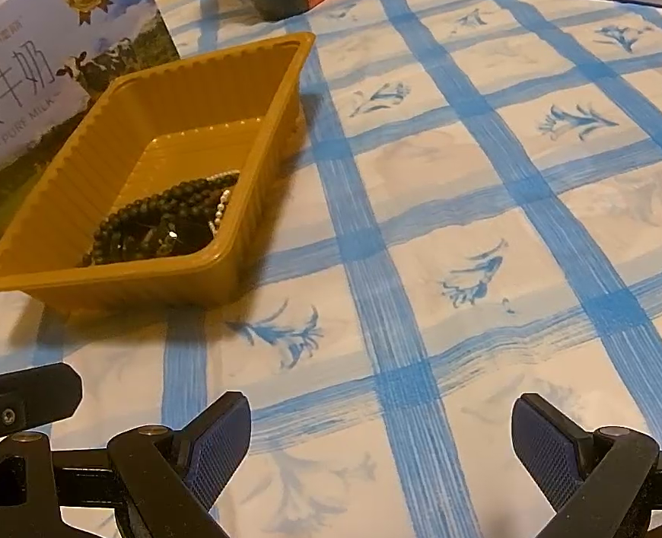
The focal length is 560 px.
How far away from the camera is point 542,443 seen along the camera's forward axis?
108 millimetres

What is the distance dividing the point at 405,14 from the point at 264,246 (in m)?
0.36

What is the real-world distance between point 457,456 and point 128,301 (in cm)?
23.3

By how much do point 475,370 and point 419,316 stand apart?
1.92 inches

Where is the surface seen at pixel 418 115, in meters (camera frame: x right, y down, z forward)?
(0.069, -0.123, 0.441)

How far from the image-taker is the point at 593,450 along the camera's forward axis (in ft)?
0.29

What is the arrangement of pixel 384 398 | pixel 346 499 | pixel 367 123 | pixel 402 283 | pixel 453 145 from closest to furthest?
pixel 346 499, pixel 384 398, pixel 402 283, pixel 453 145, pixel 367 123

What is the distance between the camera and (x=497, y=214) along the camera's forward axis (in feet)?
1.11

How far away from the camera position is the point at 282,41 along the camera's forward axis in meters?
0.46

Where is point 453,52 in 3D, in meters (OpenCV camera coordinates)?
(0.112, -0.204, 0.499)

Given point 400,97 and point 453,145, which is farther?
point 400,97

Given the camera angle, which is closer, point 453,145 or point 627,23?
point 453,145

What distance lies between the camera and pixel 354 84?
50.5cm

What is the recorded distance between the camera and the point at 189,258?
29.5 cm

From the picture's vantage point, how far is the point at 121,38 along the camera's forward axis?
1.728 feet

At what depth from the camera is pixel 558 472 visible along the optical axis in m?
0.10

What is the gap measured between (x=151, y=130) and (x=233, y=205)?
267 millimetres

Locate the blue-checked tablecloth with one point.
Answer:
(536,212)
